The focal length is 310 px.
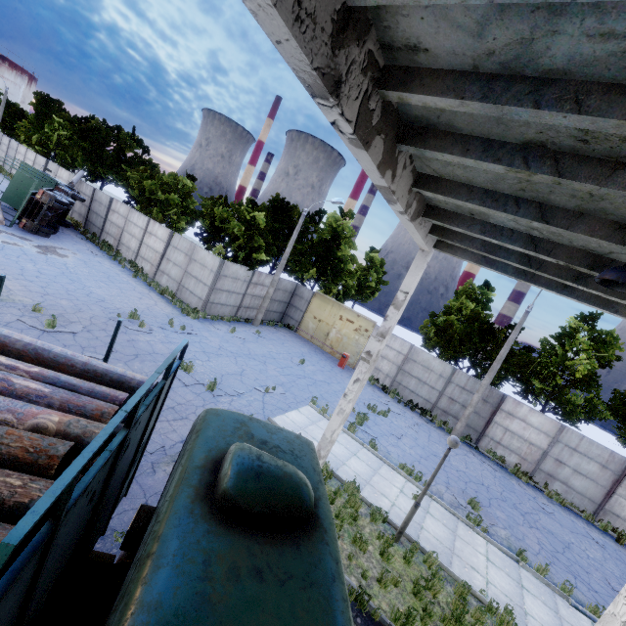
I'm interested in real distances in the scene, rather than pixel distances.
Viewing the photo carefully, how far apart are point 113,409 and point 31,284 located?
14.4 m

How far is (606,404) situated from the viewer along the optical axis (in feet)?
62.0

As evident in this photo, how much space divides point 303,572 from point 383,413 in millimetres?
15410

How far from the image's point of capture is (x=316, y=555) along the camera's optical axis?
283cm

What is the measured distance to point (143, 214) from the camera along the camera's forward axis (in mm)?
23109

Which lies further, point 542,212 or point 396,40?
point 542,212

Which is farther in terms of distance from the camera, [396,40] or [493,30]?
[396,40]

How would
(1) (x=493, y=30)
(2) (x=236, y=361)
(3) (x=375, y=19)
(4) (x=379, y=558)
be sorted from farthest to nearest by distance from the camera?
(2) (x=236, y=361) → (4) (x=379, y=558) → (3) (x=375, y=19) → (1) (x=493, y=30)

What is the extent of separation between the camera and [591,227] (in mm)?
4359

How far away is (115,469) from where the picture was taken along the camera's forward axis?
117 inches

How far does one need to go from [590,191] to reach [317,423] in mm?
11739

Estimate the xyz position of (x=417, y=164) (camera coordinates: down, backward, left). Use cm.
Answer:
(-255, -538, -179)

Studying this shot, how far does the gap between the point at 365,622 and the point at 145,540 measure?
6.23m

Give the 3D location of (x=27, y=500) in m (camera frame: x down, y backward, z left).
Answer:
(1.36, -2.27, 2.06)

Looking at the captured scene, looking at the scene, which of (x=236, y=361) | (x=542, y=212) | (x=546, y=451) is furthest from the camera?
(x=546, y=451)

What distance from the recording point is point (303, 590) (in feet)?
8.10

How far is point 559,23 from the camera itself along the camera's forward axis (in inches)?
94.0

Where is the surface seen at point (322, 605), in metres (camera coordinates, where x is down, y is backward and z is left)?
(2.28, -2.43, -0.07)

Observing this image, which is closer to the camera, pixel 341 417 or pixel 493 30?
pixel 493 30

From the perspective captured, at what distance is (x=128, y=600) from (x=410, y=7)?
5.14 meters

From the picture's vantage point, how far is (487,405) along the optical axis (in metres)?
19.0

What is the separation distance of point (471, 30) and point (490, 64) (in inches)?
14.8

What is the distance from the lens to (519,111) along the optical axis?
2949 mm
